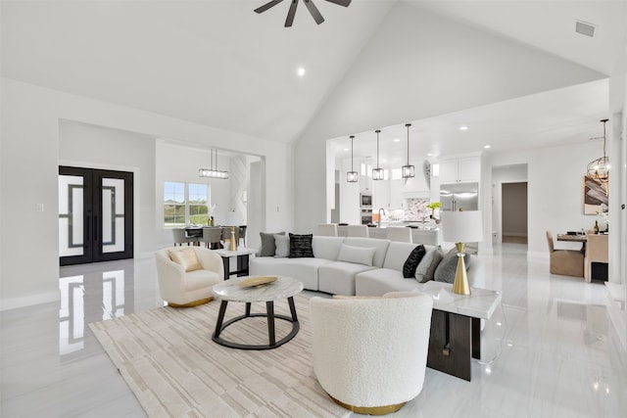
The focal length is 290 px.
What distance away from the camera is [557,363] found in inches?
95.1

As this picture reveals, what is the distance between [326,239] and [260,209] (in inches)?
131

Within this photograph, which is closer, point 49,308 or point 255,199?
point 49,308

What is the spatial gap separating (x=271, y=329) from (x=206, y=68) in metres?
4.42

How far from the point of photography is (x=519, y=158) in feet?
27.1

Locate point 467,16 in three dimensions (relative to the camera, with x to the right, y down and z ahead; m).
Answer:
(2.31, -2.89, 4.41)

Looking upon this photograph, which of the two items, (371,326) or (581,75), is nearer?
(371,326)

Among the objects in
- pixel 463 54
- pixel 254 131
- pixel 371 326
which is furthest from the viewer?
pixel 254 131

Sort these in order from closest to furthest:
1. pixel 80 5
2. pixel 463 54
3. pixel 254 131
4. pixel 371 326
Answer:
pixel 371 326, pixel 80 5, pixel 463 54, pixel 254 131

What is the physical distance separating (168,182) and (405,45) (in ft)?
26.4

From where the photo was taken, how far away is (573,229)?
24.5ft

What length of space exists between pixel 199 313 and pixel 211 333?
64 centimetres

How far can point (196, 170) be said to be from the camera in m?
10.3

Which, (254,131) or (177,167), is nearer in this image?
(254,131)

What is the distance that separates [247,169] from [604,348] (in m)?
8.92

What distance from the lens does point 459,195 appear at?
8734mm

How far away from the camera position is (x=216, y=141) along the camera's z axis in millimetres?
6387

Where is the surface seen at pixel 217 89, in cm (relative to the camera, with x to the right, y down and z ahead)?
(-179, -222, 548)

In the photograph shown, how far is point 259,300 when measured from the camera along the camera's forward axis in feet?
8.38

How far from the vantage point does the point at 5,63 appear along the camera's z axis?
3756 millimetres

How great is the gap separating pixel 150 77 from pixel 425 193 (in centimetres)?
814

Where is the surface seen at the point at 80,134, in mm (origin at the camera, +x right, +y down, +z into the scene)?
(-5320, -1702, 6738)

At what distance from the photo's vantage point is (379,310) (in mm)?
1718
